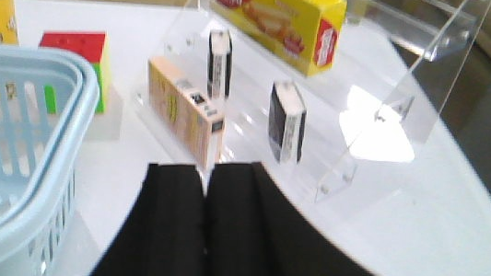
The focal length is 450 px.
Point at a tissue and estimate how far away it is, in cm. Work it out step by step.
Pixel: (285, 123)
Edge pixels: (283, 162), (290, 80)
Size in the image = √((290 − 283)² + (162 − 80)²) = 82 px
True size ≈ 8.6 cm
Depth = focal length × true size ÷ size in the image = 450 × 8.6 ÷ 82 = 47.2 cm
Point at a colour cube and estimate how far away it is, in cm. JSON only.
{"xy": [78, 42], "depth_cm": 64.2}
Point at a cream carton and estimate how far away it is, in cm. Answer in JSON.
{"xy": [183, 108], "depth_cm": 56.6}
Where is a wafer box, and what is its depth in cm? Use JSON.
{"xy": [278, 6], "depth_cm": 49.7}
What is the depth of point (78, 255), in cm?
46.8
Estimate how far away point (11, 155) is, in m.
0.496
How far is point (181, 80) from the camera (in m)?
0.582
